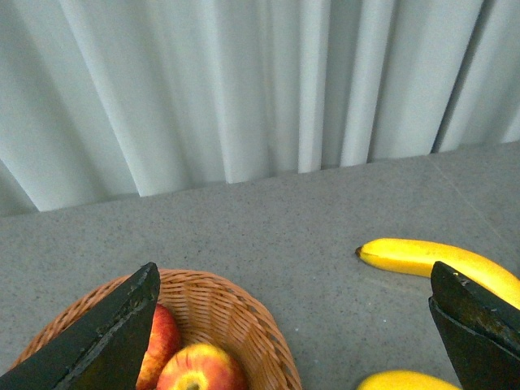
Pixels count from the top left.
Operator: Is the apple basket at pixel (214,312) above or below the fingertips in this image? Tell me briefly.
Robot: In the image, the apple basket at pixel (214,312) is below the fingertips.
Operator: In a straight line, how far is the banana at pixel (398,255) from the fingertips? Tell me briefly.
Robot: roughly 30.8cm
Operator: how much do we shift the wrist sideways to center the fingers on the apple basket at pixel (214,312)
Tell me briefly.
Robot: Probably 5.2cm left.
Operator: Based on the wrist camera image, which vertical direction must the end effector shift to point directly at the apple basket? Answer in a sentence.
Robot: Move down in the image.
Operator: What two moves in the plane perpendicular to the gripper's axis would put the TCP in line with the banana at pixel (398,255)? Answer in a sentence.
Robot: Move the gripper 15.0cm right and 16.9cm down.
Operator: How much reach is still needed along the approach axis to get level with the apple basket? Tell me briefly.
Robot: 13.7cm or so.
